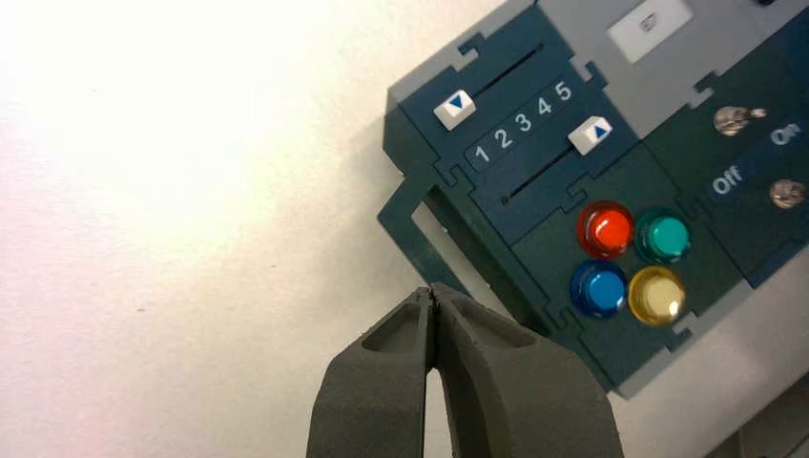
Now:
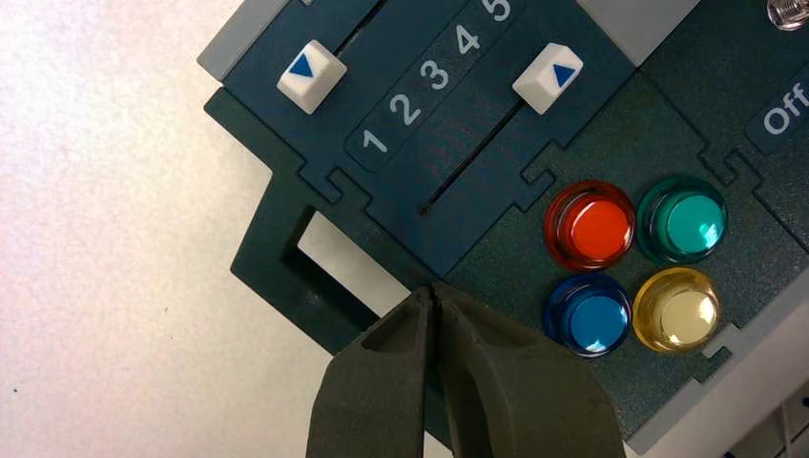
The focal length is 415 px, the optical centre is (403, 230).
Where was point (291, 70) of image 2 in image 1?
[450, 102]
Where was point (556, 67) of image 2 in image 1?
[596, 128]
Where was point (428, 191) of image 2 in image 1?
[509, 189]
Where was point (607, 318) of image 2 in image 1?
[612, 291]
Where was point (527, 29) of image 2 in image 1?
[578, 107]
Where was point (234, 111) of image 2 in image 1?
[401, 121]
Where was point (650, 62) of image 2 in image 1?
[648, 138]
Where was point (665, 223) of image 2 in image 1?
[653, 235]
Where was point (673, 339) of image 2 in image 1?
[653, 315]
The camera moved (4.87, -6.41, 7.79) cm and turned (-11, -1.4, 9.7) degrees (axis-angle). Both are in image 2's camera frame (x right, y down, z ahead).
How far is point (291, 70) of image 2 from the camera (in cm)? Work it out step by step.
Match in image 1: (450, 102)
Lens distortion: small
With the camera's turn undone = (450, 102) rotated by (11, 1.4, -9.7) degrees = (433, 0)
Disparity in x = 433 - 291 = 142 px
Pixels from centre = 433 - 403 = 30 px
Depth = (focal length * move right - pixels from centre * move ahead) / disparity = (415 * 4.87 - 30 * 7.79) / 142 = (2021.05 - 233.7) / 142 = 1787.35 / 142 = 12.6 cm
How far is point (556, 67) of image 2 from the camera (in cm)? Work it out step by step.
Match in image 1: (596, 128)
Lens distortion: small
With the camera's turn undone = (596, 128) rotated by (11, 1.4, -9.7) degrees = (595, 1)
Disparity in y = 1 - 67 = -66 px
Pixels from centre = 1 - 230 = -229 px
Depth = (focal length * move down - pixels from centre * move ahead) / disparity = (415 * (-6.41) - (-229) * 7.79) / (-66) = (-2660.15 - (-1783.91)) / (-66) = -876.24 / (-66) = 13.3 cm
